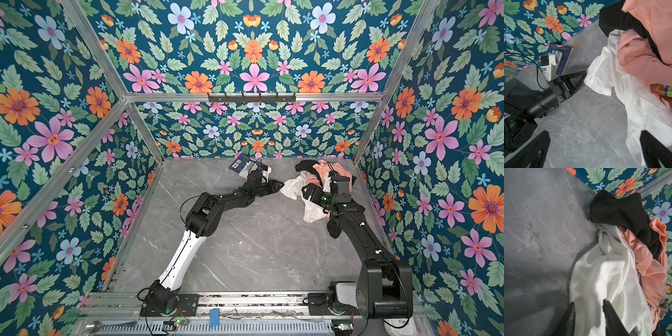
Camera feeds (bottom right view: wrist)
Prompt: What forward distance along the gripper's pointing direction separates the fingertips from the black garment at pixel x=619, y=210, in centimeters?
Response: 11.0

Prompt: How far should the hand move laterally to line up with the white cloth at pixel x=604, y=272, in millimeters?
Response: 18 to the right

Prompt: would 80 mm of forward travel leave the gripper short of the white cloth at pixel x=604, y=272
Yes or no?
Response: no

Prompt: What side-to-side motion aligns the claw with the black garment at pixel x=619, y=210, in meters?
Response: 0.049 to the right

